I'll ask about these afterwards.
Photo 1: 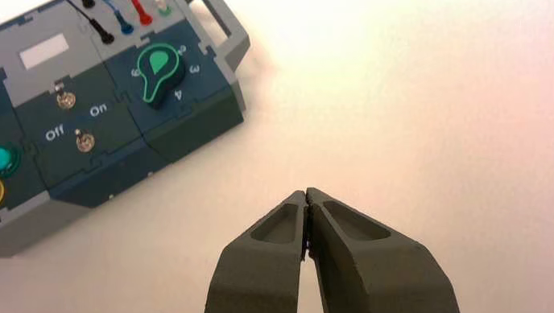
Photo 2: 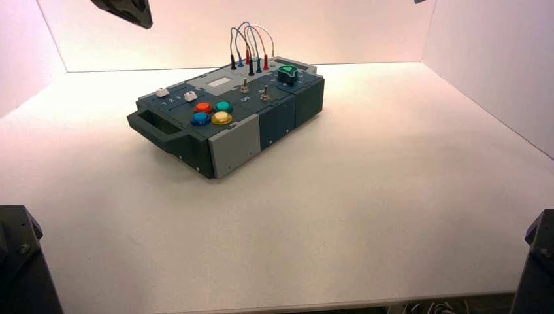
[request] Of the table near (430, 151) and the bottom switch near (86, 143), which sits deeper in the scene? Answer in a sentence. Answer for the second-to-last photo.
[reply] Comparing the table near (430, 151) with the bottom switch near (86, 143), the object at greater depth is the table.
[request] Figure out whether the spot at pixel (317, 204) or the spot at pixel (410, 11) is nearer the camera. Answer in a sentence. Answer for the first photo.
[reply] Between the spot at pixel (410, 11) and the spot at pixel (317, 204), the one more in the foreground is the spot at pixel (317, 204).
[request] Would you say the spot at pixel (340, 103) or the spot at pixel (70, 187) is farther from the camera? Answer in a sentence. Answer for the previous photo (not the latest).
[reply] For the spot at pixel (340, 103) versus the spot at pixel (70, 187), the deeper object is the spot at pixel (340, 103).
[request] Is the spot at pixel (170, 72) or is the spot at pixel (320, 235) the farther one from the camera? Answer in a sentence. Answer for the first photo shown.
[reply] Between the spot at pixel (320, 235) and the spot at pixel (170, 72), the one that lies farther from the camera is the spot at pixel (170, 72).
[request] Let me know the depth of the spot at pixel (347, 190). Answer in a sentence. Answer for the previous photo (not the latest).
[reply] In camera coordinates, the spot at pixel (347, 190) has a depth of 40.1 centimetres.
